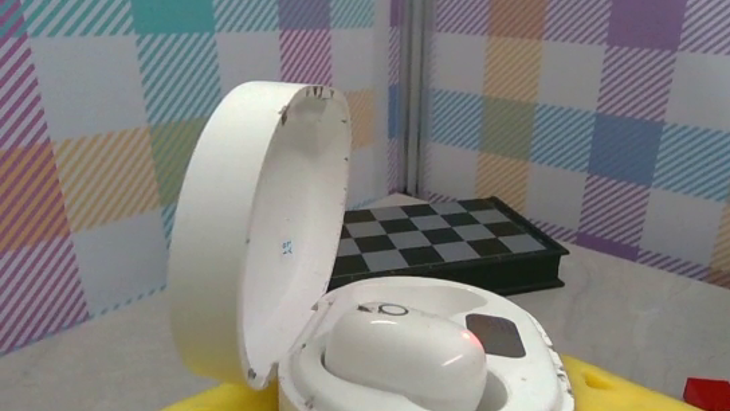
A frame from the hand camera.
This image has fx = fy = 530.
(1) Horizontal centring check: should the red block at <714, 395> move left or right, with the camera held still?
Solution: Left.
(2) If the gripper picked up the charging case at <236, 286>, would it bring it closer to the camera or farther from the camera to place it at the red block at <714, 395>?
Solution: Farther.
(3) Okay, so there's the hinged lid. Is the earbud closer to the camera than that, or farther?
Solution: Closer.
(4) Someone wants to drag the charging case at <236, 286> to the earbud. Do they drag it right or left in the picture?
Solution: Right.
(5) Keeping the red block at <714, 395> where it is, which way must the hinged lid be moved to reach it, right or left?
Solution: Right.
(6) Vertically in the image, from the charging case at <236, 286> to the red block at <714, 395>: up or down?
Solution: Down.
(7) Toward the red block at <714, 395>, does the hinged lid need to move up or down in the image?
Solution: Down.
